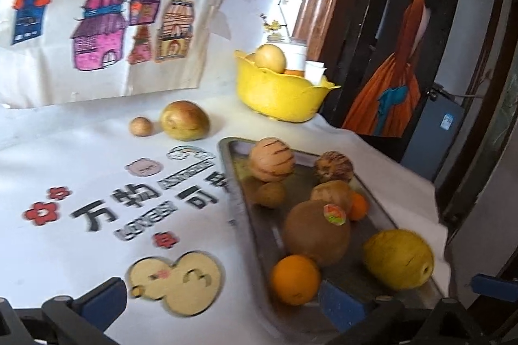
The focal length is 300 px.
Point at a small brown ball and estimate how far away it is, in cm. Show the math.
Position in the image: (270, 196)
Endpoints: (255, 195), (285, 195)
Size in pixels = 285 - 255 = 30 px
Real size: about 3.0 cm
Distance = focal length * real size / size in pixels = 300 * 3.0 / 30 = 30.0 cm
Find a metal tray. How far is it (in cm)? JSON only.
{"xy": [304, 322], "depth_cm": 19.2}
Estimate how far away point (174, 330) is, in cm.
16.9
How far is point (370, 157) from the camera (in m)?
0.536
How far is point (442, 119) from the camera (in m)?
1.457
